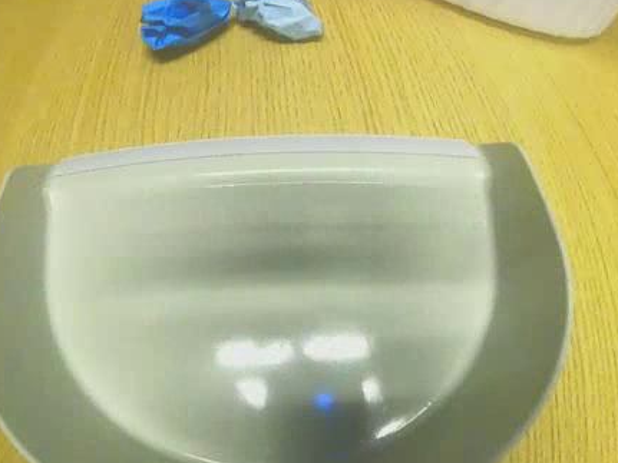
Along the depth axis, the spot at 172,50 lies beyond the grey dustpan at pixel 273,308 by 0.08 m.
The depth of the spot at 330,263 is 0.16 m.
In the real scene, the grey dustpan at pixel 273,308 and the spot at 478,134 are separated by 0.14 m, point to point.
